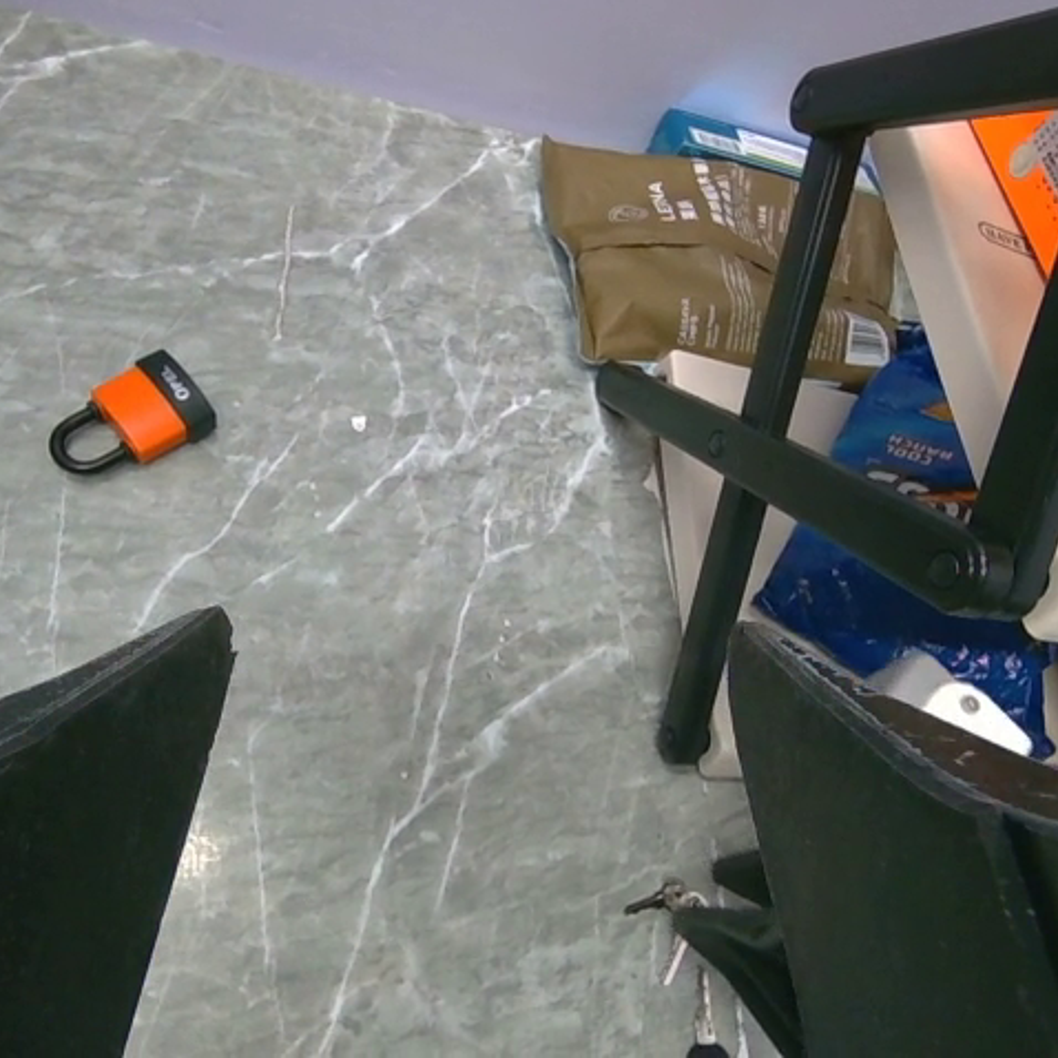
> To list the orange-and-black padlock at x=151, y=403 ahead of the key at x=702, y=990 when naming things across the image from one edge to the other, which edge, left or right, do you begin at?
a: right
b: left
b
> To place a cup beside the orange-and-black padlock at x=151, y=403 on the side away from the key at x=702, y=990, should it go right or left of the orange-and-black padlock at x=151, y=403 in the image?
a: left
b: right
a
